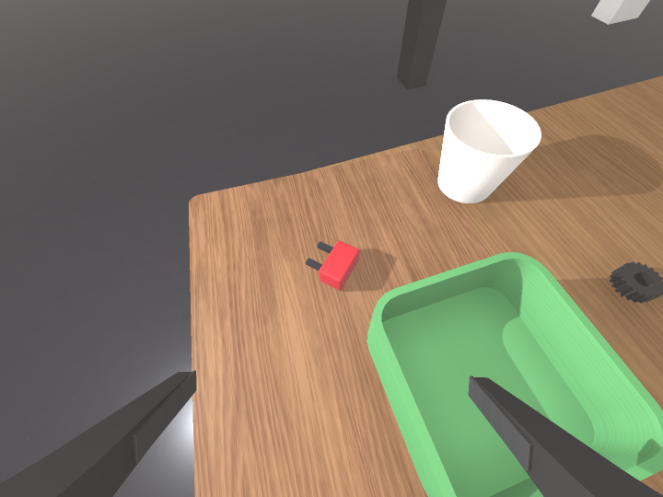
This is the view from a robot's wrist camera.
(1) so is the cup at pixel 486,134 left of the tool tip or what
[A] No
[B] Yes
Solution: A
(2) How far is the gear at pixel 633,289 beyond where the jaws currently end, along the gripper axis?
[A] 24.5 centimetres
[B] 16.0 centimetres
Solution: B
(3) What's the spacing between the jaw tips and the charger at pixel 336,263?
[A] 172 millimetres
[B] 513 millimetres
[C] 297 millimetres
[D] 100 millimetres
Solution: A
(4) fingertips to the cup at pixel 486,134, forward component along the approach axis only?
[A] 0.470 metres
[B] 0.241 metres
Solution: B
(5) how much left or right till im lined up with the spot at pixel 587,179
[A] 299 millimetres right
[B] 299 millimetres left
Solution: A
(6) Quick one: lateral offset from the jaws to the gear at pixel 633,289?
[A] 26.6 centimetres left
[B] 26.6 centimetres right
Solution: B
